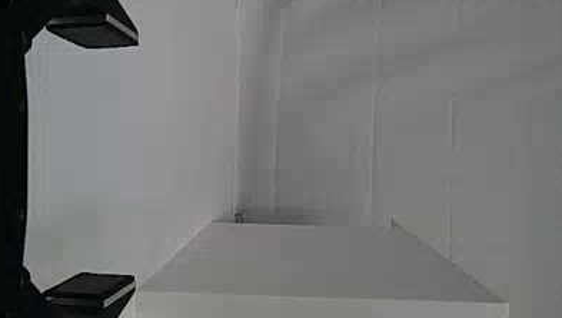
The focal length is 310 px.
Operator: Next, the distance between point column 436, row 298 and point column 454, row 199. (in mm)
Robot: 659
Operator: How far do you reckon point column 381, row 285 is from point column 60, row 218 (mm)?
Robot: 332
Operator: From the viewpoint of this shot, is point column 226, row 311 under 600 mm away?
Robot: Yep.
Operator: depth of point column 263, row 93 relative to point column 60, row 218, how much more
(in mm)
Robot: 669
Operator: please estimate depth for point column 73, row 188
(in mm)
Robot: 250
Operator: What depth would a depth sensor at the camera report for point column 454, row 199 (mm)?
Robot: 896
